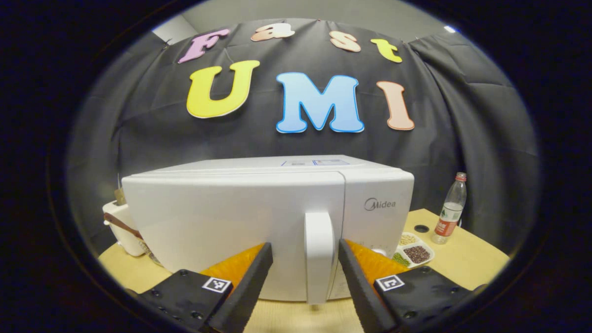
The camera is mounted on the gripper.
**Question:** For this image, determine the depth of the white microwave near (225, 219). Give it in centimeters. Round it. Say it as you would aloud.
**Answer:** Thirteen centimetres

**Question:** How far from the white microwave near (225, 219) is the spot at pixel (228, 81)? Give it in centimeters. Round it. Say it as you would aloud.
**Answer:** Sixty-nine centimetres

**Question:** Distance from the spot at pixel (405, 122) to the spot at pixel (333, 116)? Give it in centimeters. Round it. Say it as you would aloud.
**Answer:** Thirty-seven centimetres

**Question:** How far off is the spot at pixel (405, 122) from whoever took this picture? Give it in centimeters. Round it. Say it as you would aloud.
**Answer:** Sixty centimetres

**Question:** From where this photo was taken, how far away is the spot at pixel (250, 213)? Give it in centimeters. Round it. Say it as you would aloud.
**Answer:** Thirteen centimetres

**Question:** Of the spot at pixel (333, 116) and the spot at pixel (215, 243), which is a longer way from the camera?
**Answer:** The spot at pixel (333, 116)

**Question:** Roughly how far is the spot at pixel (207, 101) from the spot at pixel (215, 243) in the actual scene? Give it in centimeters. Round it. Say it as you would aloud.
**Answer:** Sixty-four centimetres

